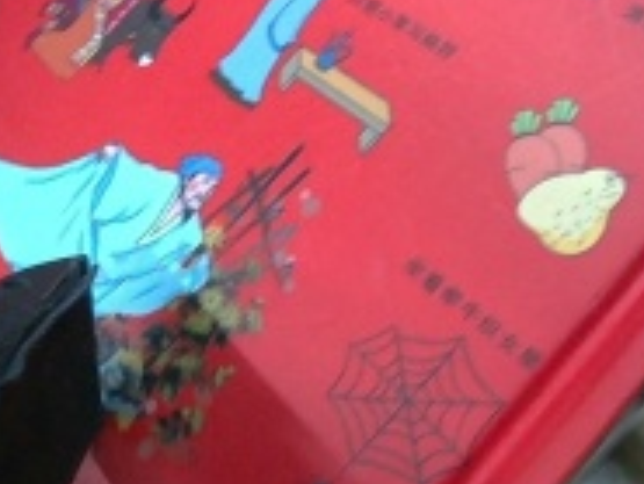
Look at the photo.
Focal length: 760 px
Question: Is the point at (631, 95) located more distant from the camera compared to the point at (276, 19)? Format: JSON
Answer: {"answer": false}

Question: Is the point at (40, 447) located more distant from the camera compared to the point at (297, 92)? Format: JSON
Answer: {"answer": false}

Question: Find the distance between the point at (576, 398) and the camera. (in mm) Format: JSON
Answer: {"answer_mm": 75}

